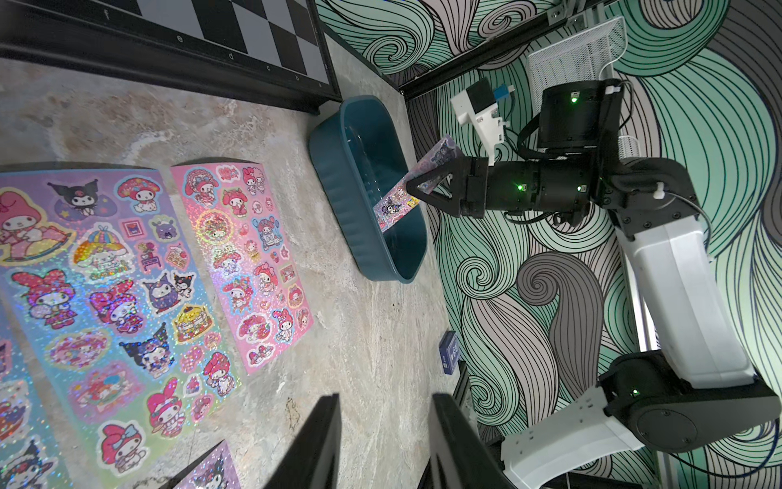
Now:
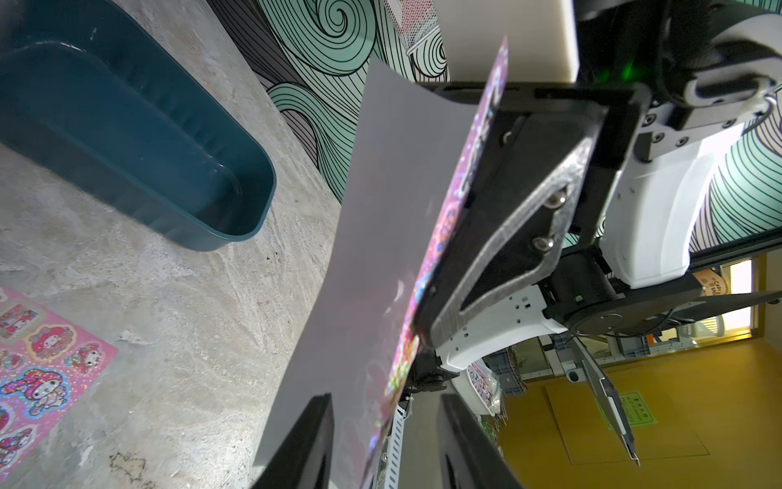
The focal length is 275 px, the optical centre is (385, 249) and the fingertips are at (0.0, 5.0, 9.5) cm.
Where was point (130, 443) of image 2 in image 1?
[297, 396]
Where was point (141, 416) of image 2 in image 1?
[308, 379]
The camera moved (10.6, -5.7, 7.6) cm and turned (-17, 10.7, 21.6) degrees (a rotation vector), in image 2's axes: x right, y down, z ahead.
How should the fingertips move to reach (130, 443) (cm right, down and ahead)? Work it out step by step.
In image 1: (297, 396)
Lens distortion: small
Corrected for the turn = (297, 396) rotated by (17, -10.7, -21.6) degrees = (296, 339)
Parallax in x = 296 - 130 = 166 px
Pixels from centre = 296 - 385 = -89 px
Depth = (focal length * move right - pixels from centre * move ahead) / parallax = (275 * 10.6 - (-89) * 7.6) / 166 = (2915 - (-676.4)) / 166 = 3591.4 / 166 = 21.6 cm
Right of the camera ≈ -20.2 cm
Down from the camera ≈ 14.4 cm
From the fingertips = (right, down, depth) - fingertips = (-20.2, 14.4, 21.6) - (0.0, 5.0, 9.5) = (-20.2, 9.4, 12.1) cm
Between the fingers? no
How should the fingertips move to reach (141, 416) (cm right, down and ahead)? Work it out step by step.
In image 1: (308, 379)
Lens distortion: small
Corrected for the turn = (308, 379) rotated by (17, -10.7, -21.6) degrees = (299, 322)
Parallax in x = 299 - 141 = 158 px
Pixels from centre = 299 - 385 = -86 px
Depth = (focal length * move right - pixels from centre * move ahead) / parallax = (275 * 10.6 - (-86) * 7.6) / 158 = (2915 - (-653.6)) / 158 = 3568.6 / 158 = 22.6 cm
Right of the camera ≈ -20.2 cm
Down from the camera ≈ 12.9 cm
From the fingertips = (right, down, depth) - fingertips = (-20.2, 12.9, 22.6) - (0.0, 5.0, 9.5) = (-20.2, 7.9, 13.1) cm
Between the fingers? no
